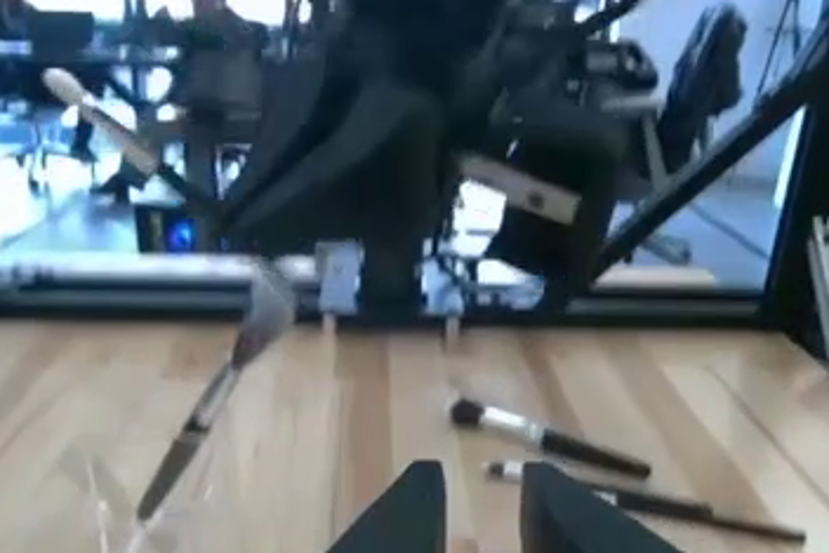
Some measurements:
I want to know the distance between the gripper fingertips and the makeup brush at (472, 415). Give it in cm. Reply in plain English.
Measured at the fingertips, my distance to the makeup brush at (472, 415) is 41.2cm.
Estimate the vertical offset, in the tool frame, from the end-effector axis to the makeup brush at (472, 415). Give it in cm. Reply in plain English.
In the gripper frame, the vertical correction needed to align with the makeup brush at (472, 415) is 15.3cm down.
